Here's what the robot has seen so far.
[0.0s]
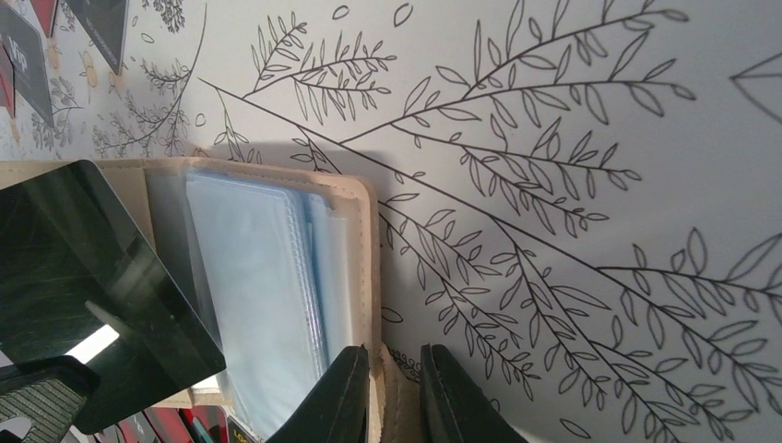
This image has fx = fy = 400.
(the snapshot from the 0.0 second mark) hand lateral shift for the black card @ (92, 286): left 10.1 cm
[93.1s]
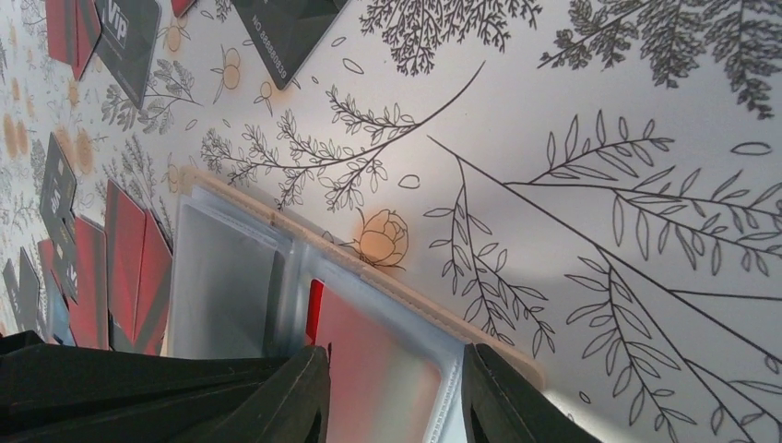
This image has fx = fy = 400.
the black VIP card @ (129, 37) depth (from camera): 19.8 cm
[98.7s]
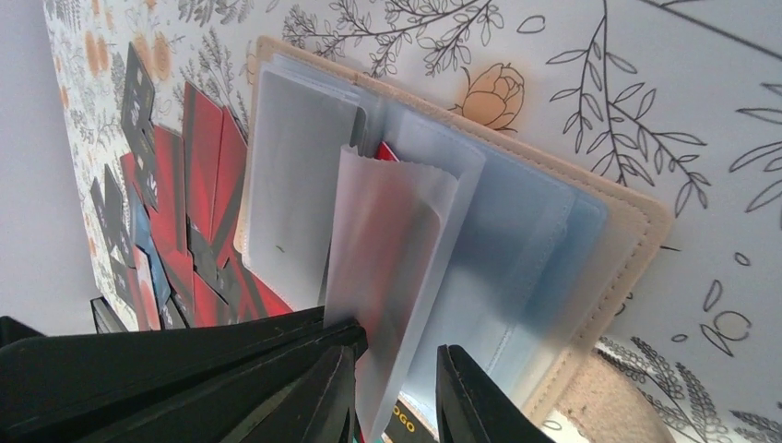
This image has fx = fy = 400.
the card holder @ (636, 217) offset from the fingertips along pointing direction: 1.0 cm
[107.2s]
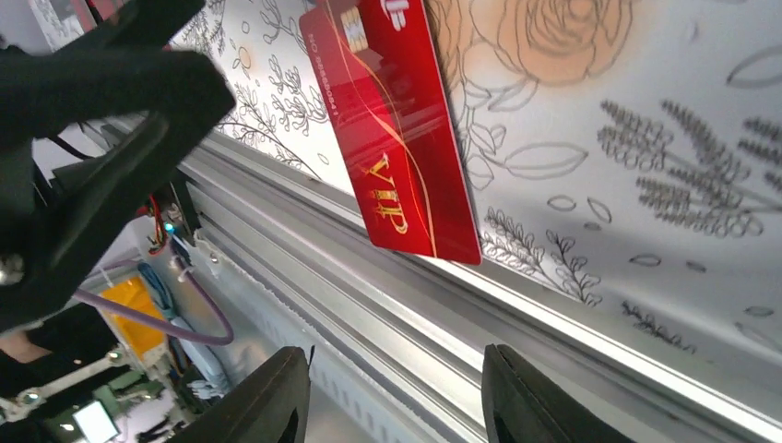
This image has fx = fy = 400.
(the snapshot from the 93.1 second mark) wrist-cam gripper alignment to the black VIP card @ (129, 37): left 13.9 cm, up 7.2 cm
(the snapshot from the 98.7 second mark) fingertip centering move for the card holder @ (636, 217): right 5.2 cm, up 3.6 cm
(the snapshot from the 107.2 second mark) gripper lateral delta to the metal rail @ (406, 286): right 0.2 cm
